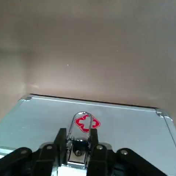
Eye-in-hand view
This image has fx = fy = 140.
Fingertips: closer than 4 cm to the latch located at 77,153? Yes.
